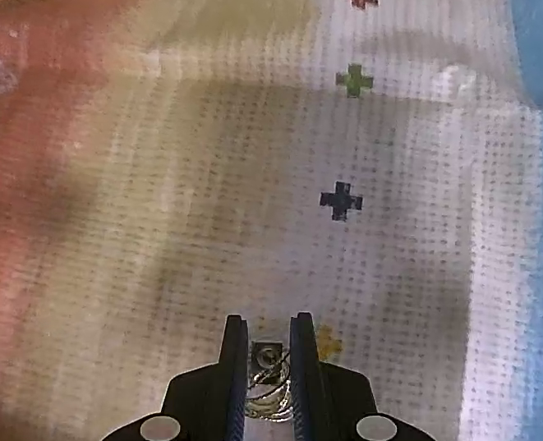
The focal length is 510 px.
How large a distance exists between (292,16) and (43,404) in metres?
0.204

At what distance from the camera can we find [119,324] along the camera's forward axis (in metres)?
0.186

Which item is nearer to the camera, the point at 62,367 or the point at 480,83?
the point at 62,367

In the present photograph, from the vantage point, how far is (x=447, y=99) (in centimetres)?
20.9

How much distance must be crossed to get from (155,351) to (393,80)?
0.150 meters

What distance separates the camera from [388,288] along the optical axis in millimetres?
185

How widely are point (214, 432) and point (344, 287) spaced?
114 millimetres

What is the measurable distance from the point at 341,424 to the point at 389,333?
0.100m

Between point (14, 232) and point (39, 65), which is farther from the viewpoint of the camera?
point (39, 65)

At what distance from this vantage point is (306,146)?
0.208 m

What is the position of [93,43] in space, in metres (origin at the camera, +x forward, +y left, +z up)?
(0.231, 0.089, 0.088)

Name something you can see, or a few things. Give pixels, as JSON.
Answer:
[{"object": "fine chain", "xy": [270, 375]}]

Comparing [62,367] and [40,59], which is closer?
[62,367]

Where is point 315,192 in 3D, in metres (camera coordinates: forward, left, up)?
(0.202, -0.018, 0.011)

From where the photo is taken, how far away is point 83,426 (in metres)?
0.172

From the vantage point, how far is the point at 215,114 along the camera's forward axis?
0.216m

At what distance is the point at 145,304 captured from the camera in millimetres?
189

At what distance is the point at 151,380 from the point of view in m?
0.178
